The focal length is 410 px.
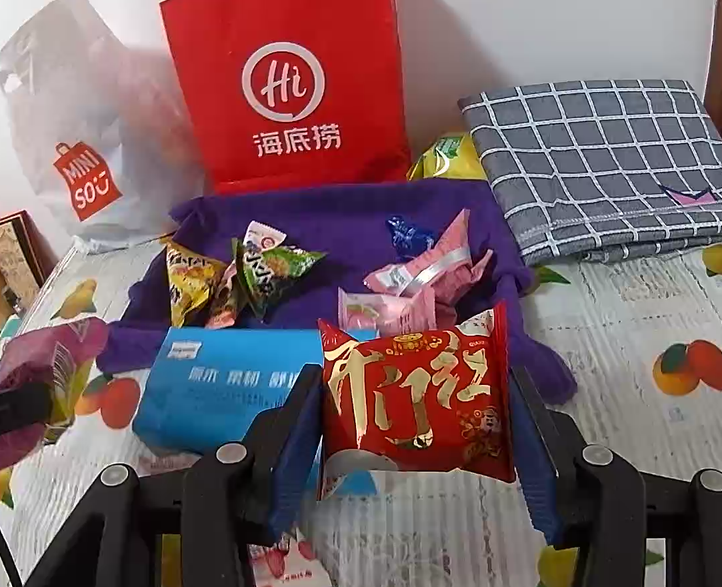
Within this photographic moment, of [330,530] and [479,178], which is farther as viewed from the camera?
[479,178]

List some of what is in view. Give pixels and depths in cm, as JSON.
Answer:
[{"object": "red snack packet", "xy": [415, 395], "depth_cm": 10.4}, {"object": "blue pack", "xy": [221, 389], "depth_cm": 22.9}, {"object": "red paper bag", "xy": [294, 82], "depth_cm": 35.2}]

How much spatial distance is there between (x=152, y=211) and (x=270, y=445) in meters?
0.442

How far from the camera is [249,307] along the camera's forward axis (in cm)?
35.5

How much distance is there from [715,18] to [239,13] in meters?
0.617

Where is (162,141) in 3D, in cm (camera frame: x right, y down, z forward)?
(-23.3, -16.7, 40.9)

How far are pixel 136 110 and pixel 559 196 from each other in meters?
0.453

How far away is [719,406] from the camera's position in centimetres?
20.7

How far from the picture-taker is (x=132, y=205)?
1.389 feet

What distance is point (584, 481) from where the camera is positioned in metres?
0.067

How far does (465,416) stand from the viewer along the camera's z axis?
101 millimetres

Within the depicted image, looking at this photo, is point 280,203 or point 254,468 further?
point 280,203

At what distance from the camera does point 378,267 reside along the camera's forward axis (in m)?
0.368

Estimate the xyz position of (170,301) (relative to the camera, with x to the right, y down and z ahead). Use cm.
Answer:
(-18.6, 0.9, 36.8)

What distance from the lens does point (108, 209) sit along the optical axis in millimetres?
421

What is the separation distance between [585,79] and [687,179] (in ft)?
0.620

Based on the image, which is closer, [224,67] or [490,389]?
[490,389]

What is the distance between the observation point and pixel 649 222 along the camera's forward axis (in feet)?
1.033
